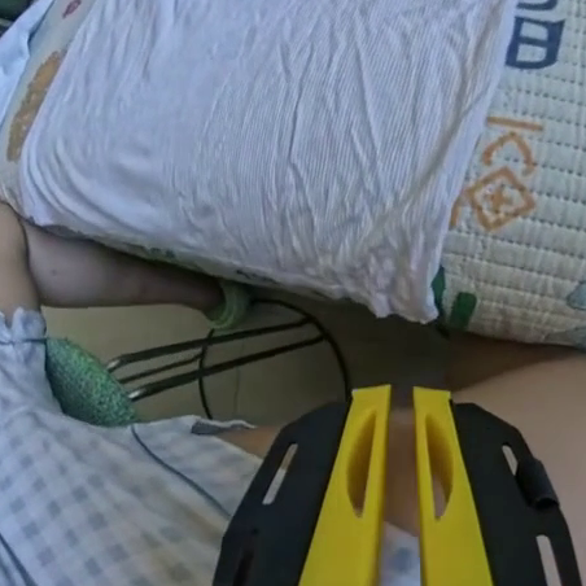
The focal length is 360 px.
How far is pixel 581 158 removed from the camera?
13.7 centimetres

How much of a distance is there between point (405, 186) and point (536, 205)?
67 millimetres

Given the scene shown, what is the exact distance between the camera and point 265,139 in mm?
224

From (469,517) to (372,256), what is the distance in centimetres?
17.1

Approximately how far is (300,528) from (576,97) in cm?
21.6

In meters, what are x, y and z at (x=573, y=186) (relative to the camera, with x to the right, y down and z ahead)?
(0.126, -0.060, 0.139)

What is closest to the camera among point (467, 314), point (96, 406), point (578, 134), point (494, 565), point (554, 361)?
point (494, 565)

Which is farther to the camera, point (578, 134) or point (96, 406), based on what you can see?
point (96, 406)

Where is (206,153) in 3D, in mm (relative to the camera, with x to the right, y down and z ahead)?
(-61, -95, 249)

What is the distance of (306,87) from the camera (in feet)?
0.681

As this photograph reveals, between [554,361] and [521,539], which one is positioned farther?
[554,361]

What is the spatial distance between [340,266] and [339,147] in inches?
2.81

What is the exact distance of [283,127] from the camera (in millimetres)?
217

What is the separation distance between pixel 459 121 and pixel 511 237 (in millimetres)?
65

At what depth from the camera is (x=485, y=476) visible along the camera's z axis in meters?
0.067

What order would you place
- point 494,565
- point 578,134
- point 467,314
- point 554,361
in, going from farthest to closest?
point 467,314 → point 554,361 → point 578,134 → point 494,565

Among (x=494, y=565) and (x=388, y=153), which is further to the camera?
(x=388, y=153)

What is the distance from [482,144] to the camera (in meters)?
0.161

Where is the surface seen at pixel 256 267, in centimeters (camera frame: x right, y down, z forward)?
(-2.8, -1.9, 28.3)

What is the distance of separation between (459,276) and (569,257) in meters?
0.061

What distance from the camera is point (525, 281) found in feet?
0.542

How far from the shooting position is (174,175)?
26.8 cm

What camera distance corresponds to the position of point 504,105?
156mm
